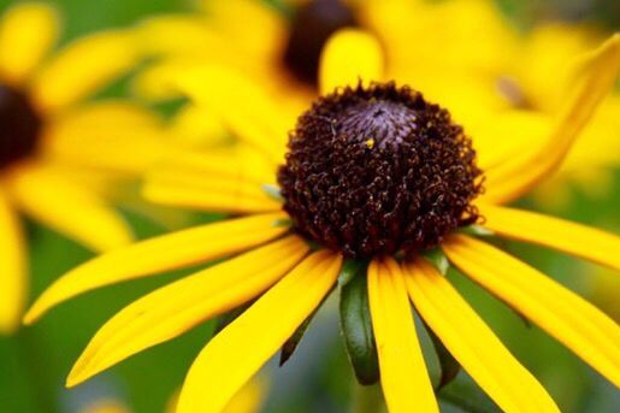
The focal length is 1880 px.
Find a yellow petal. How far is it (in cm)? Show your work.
Pixel: (159, 258)
Edges: (27, 313), (282, 217)
Size in the image = √((282 - 27)² + (313 - 217)²) = 272 px
Actual size ≈ 2.4 cm
Depth = focal length × actual size / size in the image = 1880 × 2.4 / 272 = 16.6 cm
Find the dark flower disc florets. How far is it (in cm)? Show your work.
Pixel: (379, 172)
Edges: (281, 167), (478, 177)
Size in the image = √((478 - 281)² + (177 - 167)²) = 197 px
Actual size ≈ 1.8 cm
Depth = focal length × actual size / size in the image = 1880 × 1.8 / 197 = 17.2 cm
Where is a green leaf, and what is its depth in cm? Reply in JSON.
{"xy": [359, 329], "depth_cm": 15.6}
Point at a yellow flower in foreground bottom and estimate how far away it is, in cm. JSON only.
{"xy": [383, 228], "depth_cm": 16.5}
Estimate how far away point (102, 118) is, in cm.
22.6
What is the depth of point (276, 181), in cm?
17.4
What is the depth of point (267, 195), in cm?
17.4
